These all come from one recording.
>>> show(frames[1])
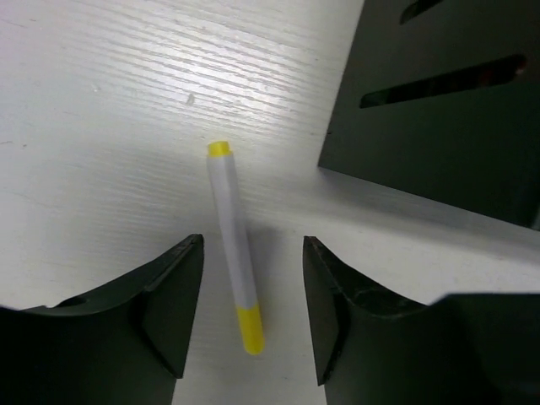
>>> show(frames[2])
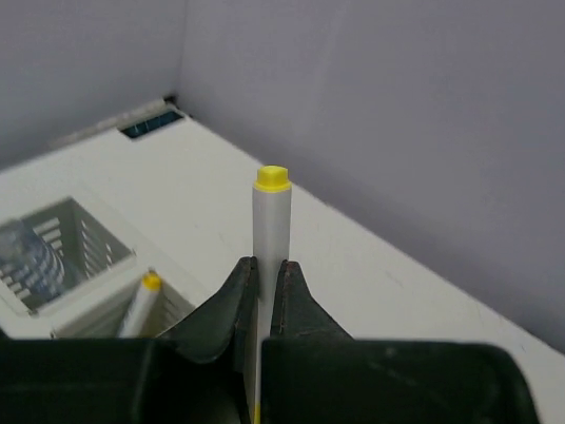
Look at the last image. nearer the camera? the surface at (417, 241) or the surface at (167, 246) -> surface at (167, 246)
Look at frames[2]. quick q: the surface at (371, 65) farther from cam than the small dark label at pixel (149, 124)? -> No
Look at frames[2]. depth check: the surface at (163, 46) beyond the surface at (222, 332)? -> Yes
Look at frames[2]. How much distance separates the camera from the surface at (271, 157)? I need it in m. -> 0.680
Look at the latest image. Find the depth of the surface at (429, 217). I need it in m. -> 0.573
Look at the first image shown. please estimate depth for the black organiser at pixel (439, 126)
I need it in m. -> 0.091
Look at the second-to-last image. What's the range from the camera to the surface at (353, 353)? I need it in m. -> 0.061
